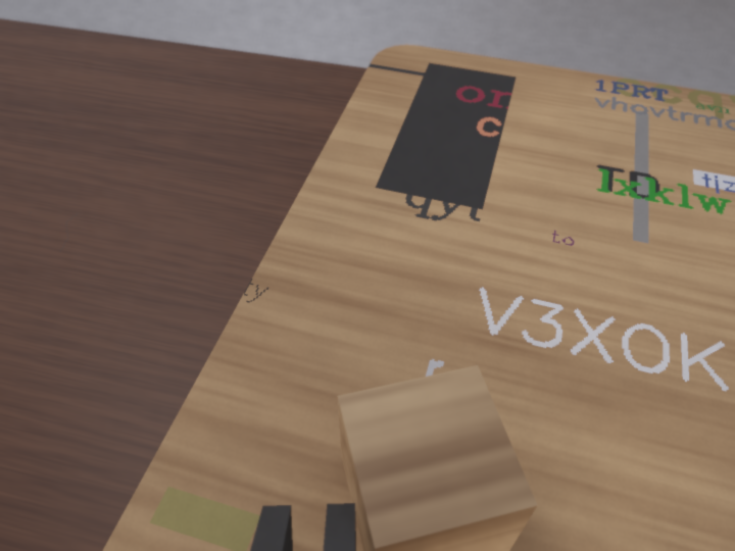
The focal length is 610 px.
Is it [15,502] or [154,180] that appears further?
[154,180]

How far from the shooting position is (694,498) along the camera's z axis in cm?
13.4

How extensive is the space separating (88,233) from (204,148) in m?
0.05

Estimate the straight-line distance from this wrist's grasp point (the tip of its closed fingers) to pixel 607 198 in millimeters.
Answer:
142

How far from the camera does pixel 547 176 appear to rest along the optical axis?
204 millimetres

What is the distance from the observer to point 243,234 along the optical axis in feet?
0.61

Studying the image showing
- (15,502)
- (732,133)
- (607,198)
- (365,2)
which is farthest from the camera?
(365,2)

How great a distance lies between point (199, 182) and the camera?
201 mm

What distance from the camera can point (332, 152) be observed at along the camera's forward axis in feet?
0.69

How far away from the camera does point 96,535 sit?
12.9cm

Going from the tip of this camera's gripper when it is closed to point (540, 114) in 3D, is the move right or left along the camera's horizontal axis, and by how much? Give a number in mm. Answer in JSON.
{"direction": "right", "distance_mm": 75}

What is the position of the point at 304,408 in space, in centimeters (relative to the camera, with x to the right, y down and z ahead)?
(-1.5, 3.3, 14.8)

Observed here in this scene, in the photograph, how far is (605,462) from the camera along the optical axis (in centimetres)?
13.9

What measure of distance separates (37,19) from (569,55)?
1430 mm

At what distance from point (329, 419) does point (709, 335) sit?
104 mm

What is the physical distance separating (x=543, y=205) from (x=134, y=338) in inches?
5.09

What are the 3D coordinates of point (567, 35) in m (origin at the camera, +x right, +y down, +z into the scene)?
(0.533, -0.642, 1.618)

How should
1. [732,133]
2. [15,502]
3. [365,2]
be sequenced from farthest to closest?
[365,2] > [732,133] > [15,502]

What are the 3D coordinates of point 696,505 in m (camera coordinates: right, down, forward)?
(0.072, 0.051, 0.133)

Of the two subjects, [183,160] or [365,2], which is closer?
[183,160]

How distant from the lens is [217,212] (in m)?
0.19

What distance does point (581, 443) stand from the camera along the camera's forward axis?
14.2 cm

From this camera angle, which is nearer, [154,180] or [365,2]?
[154,180]

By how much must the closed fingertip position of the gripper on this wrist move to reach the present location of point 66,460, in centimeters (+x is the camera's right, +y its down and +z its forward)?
(-5.8, -0.8, 2.4)

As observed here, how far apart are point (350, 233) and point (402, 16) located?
5.421 feet

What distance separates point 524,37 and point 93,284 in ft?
5.40
